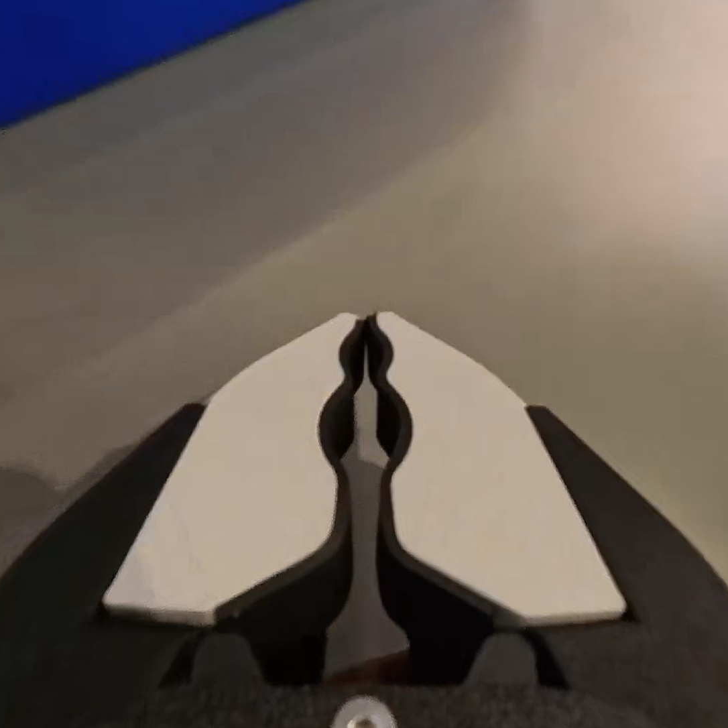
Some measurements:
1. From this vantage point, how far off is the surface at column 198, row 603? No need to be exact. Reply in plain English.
In camera coordinates, the surface at column 198, row 603 has a depth of 0.06 m.
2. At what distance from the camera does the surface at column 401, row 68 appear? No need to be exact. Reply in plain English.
Looking through the camera, the surface at column 401, row 68 is about 0.21 m away.
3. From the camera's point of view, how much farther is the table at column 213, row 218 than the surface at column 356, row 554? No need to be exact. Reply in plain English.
How much farther the table at column 213, row 218 is than the surface at column 356, row 554 from the camera: 0.03 m.
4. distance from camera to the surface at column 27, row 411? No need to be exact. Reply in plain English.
The camera is separated from the surface at column 27, row 411 by 0.15 m.
